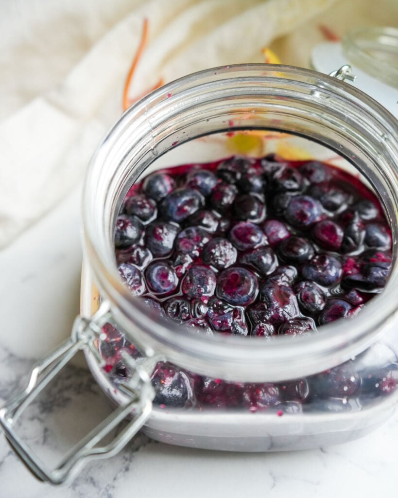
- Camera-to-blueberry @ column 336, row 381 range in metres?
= 0.238
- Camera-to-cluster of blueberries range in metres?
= 0.257
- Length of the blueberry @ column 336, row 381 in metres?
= 0.014
